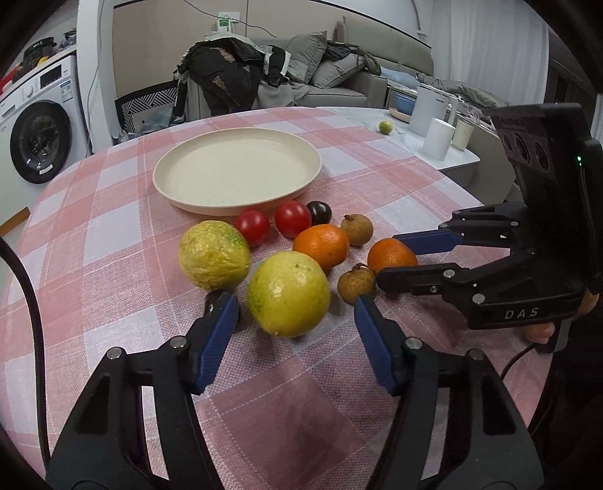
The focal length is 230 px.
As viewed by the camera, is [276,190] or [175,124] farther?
[175,124]

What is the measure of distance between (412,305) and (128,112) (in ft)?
6.155

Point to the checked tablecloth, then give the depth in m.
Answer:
[377, 177], 0.290 m

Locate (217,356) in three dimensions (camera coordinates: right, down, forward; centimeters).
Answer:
(-3.0, 4.6, 7.7)

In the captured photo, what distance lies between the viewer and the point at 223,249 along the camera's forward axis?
131 mm

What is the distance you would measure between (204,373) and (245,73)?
117.0cm

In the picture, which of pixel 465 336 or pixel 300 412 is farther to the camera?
pixel 465 336

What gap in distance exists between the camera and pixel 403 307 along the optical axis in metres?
0.156

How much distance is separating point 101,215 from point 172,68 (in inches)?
65.99

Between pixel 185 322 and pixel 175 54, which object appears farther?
pixel 175 54

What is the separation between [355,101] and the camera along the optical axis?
4.426 feet

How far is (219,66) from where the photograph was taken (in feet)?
2.587

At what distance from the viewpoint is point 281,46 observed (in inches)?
53.78

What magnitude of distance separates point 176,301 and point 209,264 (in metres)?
0.050

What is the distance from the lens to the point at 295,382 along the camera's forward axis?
116 millimetres

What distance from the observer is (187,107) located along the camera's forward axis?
3.769ft

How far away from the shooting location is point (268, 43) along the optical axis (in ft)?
4.403

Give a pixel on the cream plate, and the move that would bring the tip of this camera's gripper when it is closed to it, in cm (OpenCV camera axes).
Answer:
(237, 172), offset (-6.9, -11.2, 13.4)

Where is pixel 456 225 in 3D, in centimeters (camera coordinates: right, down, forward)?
(12.8, -0.9, 15.3)
